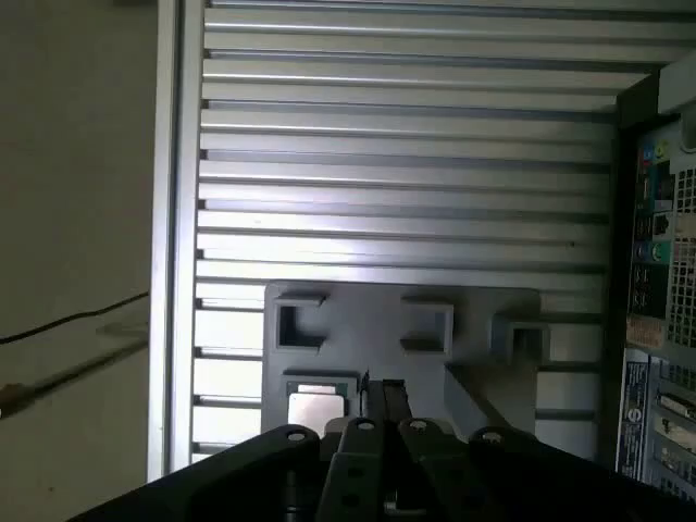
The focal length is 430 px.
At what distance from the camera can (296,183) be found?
1.119 ft

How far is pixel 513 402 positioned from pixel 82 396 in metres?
1.267

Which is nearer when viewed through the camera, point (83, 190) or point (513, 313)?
point (513, 313)

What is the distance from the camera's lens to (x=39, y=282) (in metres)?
1.182

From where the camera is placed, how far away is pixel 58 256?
117.9 centimetres

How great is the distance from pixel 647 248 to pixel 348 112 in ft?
0.791

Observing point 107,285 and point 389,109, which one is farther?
point 107,285

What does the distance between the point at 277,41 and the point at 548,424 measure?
0.375m

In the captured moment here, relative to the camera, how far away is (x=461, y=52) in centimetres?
33.4

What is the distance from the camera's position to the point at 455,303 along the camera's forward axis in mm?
337

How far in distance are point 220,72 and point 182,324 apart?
20.4 centimetres

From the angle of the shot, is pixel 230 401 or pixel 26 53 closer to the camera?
pixel 230 401

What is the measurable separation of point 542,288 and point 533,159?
10.2cm

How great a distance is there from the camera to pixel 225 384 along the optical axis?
34.8 centimetres

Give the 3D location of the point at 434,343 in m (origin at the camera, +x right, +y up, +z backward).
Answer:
(0.063, -0.057, -0.319)

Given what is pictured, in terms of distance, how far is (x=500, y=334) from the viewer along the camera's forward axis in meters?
0.315

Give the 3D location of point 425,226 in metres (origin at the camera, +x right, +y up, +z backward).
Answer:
(0.060, 0.031, -0.340)

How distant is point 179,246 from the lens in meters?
0.344

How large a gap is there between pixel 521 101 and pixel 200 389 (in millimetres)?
344

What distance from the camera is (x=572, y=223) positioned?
33.7 cm

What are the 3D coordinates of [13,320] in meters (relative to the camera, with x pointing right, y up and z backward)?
(-0.938, -0.151, -1.188)
